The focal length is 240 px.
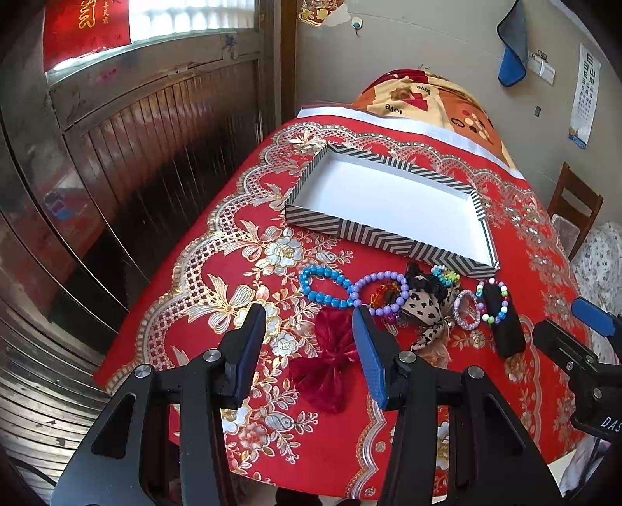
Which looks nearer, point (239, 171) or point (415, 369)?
point (415, 369)

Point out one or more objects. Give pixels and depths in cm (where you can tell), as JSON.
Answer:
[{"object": "black block", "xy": [505, 327], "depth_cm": 22.1}, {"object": "multicolour bead bracelet", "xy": [494, 302]}, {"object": "leopard bow", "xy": [422, 311], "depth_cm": 23.4}, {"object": "wooden door", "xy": [156, 155], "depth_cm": 35.1}, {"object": "blue bead bracelet", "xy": [323, 287]}, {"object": "dark red velvet bow", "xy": [331, 362], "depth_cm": 21.2}]

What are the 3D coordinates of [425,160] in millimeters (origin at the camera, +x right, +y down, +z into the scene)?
(280, -227, 492)

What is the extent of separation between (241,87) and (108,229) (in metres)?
0.526

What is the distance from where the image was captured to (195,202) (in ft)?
1.704

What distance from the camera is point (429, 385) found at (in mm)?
61

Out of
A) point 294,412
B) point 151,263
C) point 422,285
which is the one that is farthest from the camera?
point 151,263

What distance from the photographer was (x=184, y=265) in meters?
0.298

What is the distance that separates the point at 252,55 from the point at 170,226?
1.780 ft

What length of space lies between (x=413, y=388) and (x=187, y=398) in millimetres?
68

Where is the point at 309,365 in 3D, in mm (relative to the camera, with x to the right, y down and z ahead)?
(2, 103, 207)

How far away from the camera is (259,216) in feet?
1.188

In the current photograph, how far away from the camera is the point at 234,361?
0.074 m

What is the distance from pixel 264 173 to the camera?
0.442 meters

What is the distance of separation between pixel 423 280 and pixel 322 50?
35.35 inches

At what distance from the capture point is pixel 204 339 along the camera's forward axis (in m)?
0.237

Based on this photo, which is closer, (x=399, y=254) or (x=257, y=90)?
(x=399, y=254)

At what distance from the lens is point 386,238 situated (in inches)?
11.94
